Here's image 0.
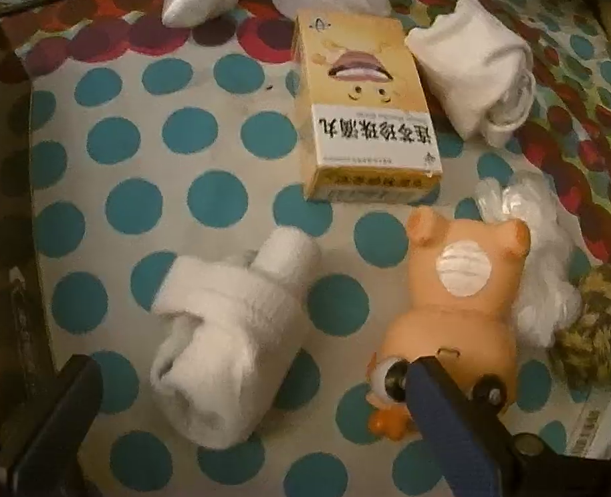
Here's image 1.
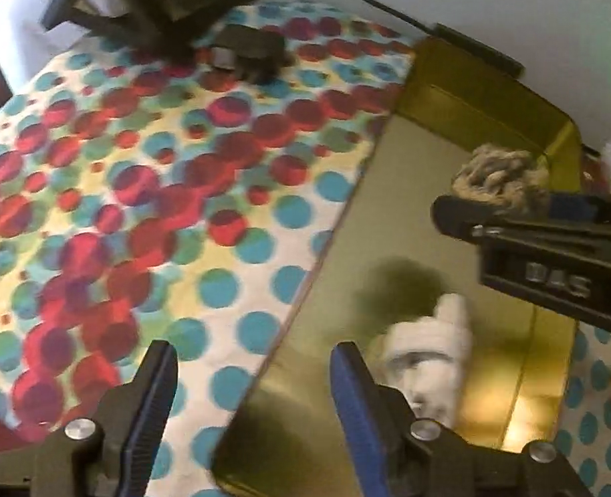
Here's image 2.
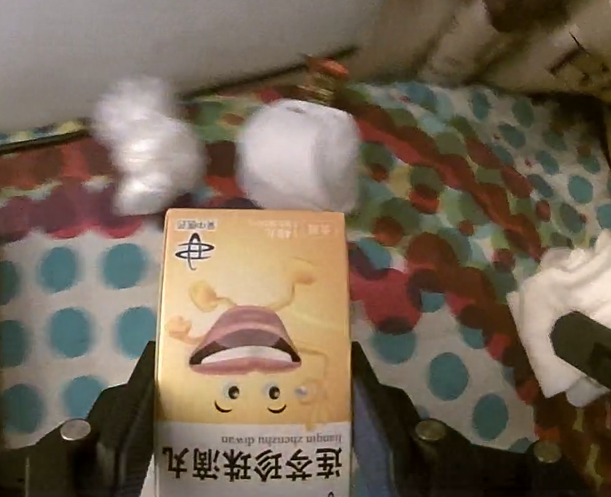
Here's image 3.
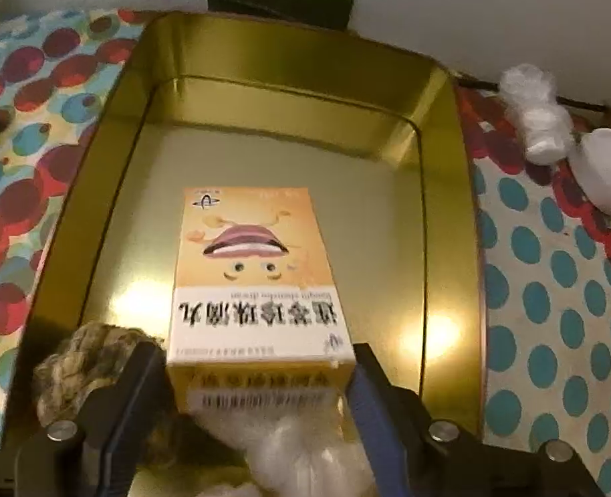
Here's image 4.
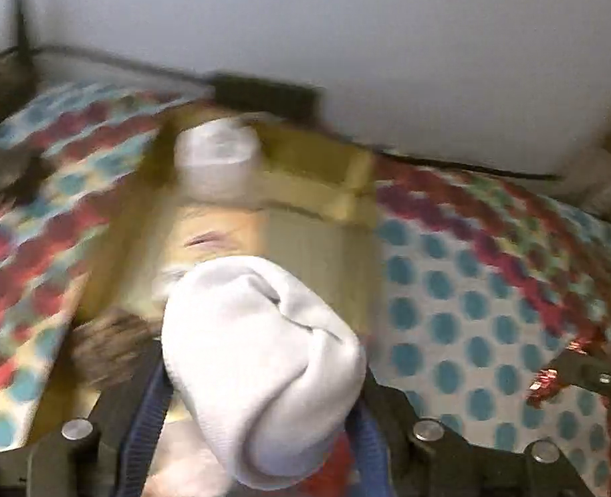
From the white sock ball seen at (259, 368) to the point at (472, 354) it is 23.9 cm.
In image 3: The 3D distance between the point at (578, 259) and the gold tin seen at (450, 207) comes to 12.8 cm.
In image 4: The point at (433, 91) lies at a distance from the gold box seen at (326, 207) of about 14.6 cm.
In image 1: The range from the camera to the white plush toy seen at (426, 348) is 19.1 cm.
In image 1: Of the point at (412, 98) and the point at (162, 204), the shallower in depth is the point at (162, 204).
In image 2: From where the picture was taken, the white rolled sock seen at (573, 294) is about 13.1 cm away.
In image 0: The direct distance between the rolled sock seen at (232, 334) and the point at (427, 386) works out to 5.5 cm.
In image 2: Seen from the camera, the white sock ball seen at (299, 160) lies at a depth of 17.2 cm.
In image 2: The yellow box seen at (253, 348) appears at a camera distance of 10.0 cm.
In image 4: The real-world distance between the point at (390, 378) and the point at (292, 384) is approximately 18.9 cm.
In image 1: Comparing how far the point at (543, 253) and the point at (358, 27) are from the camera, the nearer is the point at (543, 253).
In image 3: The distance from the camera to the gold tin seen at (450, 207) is 17.5 cm.
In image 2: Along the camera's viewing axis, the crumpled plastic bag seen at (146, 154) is 17.1 cm out.
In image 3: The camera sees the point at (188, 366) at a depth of 9.8 cm.
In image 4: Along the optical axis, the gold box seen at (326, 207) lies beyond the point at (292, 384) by 22.2 cm.
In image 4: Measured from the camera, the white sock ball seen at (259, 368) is 8.6 cm away.
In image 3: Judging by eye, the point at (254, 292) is 11.9 cm from the camera.
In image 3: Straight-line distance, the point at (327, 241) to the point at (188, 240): 7.6 cm.
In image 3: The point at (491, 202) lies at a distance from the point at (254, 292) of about 17.0 cm.
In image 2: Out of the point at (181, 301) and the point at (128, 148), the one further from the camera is the point at (128, 148).
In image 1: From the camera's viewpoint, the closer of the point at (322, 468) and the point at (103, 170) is the point at (322, 468).
